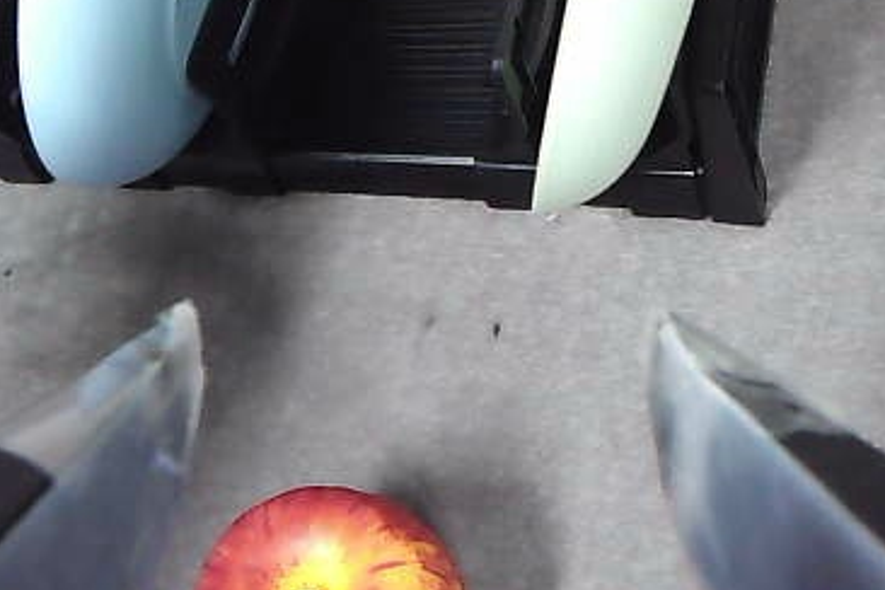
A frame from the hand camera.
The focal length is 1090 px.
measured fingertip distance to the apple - 16.6 centimeters
